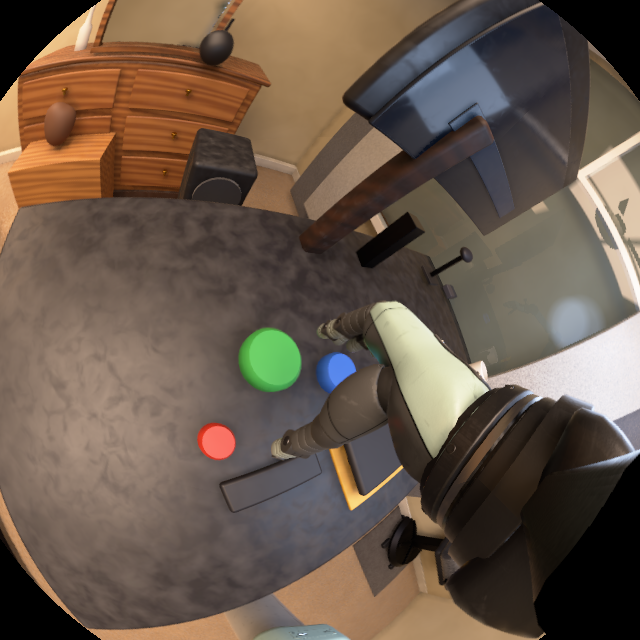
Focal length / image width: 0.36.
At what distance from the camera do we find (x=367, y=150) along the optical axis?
44.08 inches

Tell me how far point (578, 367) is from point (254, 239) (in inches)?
44.37

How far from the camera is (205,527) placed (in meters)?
0.196

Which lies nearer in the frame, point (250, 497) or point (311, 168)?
point (250, 497)

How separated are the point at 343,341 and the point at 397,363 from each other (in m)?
0.133

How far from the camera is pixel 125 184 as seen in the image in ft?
2.794

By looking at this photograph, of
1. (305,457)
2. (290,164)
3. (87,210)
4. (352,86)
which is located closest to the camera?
(305,457)

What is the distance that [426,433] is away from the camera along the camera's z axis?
64 millimetres

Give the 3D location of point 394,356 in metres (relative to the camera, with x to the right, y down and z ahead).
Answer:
(0.032, 0.016, 0.096)

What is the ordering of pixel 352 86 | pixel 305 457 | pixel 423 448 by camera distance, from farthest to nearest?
pixel 352 86
pixel 305 457
pixel 423 448

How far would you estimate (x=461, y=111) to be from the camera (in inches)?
7.09

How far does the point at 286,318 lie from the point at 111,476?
0.375 metres

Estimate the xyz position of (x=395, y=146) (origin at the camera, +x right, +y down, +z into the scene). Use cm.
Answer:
(41.0, -94.1, 97.7)

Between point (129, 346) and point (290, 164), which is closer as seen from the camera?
point (129, 346)

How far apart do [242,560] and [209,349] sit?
0.329 metres

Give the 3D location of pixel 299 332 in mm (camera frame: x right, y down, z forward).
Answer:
(-36, 22, 414)

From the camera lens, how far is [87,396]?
17.7 cm

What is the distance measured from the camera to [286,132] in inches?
59.95

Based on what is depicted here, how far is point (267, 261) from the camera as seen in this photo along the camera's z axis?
430 mm

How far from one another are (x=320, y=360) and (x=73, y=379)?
397 millimetres

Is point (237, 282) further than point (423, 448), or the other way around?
point (237, 282)

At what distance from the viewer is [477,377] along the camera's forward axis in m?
0.072

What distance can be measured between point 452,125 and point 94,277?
1.807 ft
